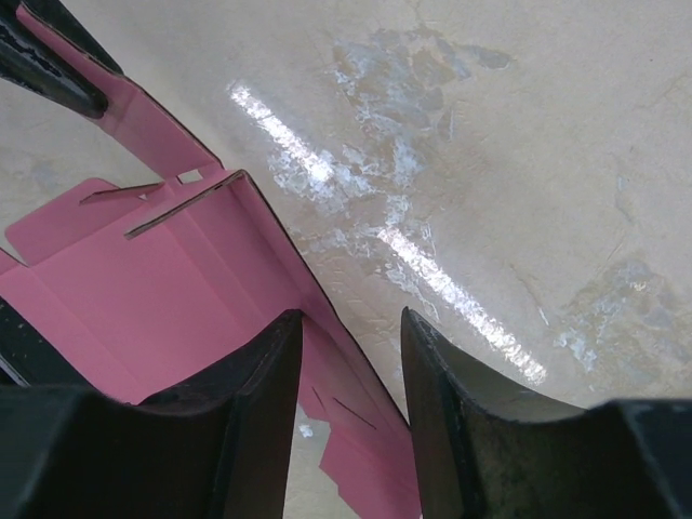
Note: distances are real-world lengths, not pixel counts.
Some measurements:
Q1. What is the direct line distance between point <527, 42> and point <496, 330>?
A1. 18.9 centimeters.

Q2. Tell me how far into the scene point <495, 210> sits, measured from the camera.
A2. 27.1 centimeters.

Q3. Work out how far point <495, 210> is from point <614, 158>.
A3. 8.5 centimeters.

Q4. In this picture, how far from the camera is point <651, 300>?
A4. 26.6 centimeters.

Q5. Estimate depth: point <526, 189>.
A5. 27.2 centimeters.

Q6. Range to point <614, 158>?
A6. 27.2 centimeters.

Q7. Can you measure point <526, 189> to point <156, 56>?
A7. 25.9 centimeters.

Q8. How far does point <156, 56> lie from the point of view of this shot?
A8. 28.2 centimeters.

